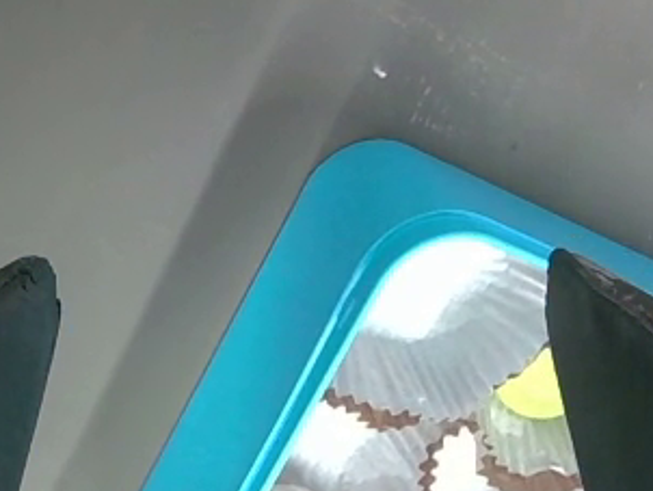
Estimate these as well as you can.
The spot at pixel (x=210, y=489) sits 22 centimetres from the camera.
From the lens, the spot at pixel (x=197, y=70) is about 21 centimetres away.
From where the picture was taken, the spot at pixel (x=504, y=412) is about 26 centimetres away.
